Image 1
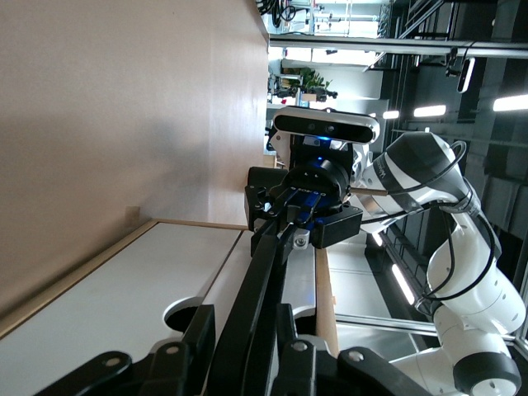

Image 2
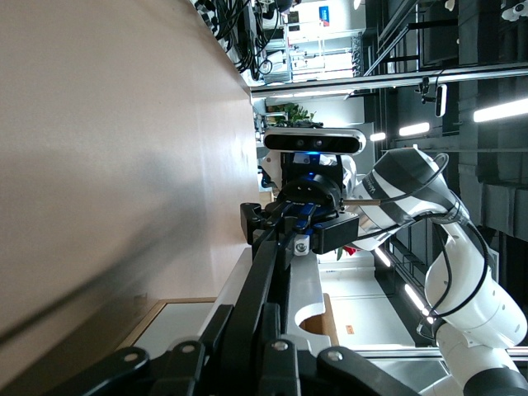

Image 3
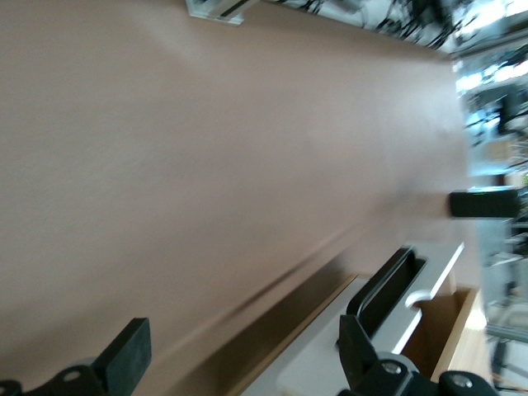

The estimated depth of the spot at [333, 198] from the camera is 561 mm.
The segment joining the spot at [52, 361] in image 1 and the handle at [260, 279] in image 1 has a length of 121 mm.
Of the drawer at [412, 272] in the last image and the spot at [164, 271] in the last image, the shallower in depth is the spot at [164, 271] in the last image.
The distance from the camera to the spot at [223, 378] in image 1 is 127 mm.
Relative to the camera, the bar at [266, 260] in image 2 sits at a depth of 200 mm.
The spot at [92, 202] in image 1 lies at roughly 274 mm from the camera.
